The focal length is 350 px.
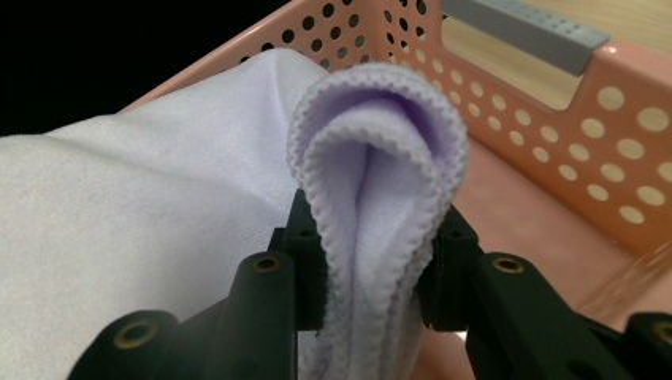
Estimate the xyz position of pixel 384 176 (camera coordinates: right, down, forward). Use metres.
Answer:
(0.011, -0.003, 0.075)

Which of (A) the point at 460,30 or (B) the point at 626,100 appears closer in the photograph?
(B) the point at 626,100

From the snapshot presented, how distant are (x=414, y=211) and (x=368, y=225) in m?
0.012

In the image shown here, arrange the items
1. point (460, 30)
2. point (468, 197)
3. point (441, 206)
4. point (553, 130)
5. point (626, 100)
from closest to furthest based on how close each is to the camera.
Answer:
point (441, 206)
point (626, 100)
point (553, 130)
point (468, 197)
point (460, 30)

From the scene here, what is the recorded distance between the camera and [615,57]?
0.416 feet

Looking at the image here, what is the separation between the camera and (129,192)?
13.7 cm

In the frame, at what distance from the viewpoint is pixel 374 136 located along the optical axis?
0.063 m

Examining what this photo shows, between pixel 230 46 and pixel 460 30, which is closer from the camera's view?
pixel 230 46

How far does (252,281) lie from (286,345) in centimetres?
1.8

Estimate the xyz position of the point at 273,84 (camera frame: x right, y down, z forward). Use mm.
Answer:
(-31, -53, 174)

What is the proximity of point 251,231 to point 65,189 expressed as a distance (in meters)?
0.076

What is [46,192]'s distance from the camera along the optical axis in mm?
134

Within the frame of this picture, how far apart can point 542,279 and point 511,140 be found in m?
0.147

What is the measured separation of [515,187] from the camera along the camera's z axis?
19.5 cm

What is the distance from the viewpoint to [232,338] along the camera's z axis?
0.050m

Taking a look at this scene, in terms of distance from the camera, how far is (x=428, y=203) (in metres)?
0.067

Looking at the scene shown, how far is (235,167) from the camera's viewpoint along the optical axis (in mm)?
149
